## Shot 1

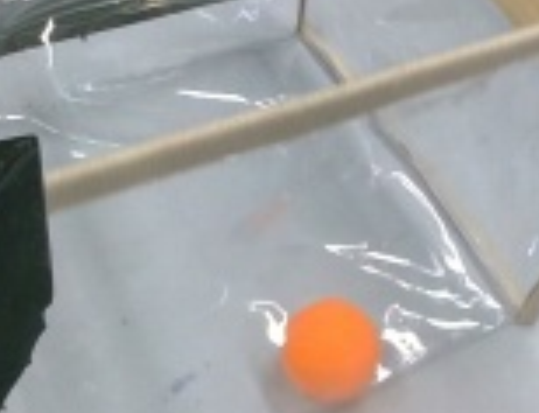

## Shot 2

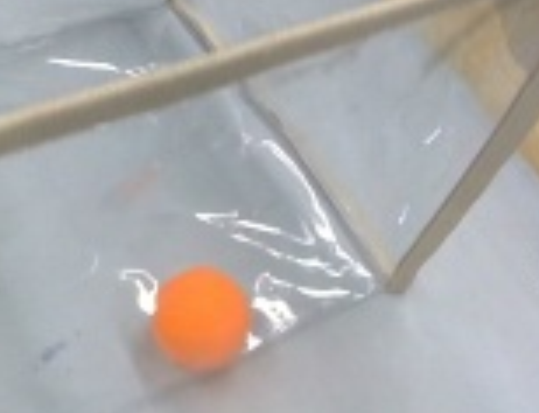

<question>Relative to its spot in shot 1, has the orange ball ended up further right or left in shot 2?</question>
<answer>left</answer>
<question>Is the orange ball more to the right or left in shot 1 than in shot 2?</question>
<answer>right</answer>
